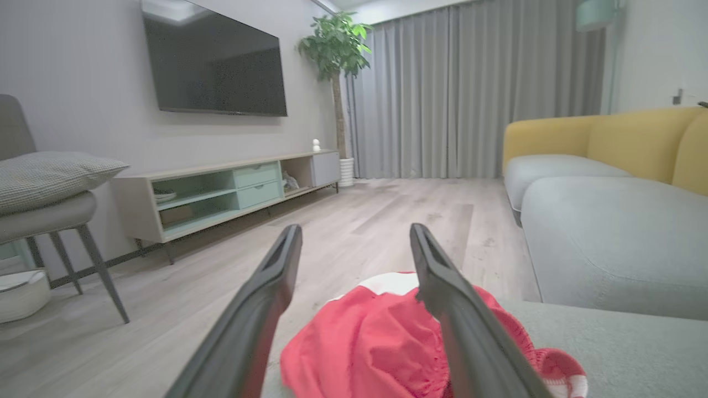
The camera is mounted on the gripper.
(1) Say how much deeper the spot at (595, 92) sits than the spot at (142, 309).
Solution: Approximately 1.64 m.
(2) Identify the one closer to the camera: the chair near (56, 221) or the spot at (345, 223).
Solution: The chair near (56, 221).
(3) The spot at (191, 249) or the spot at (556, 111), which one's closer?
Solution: The spot at (191, 249).
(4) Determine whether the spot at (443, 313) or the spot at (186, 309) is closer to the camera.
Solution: The spot at (443, 313).
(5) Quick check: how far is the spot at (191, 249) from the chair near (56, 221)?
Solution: Approximately 0.97 m.
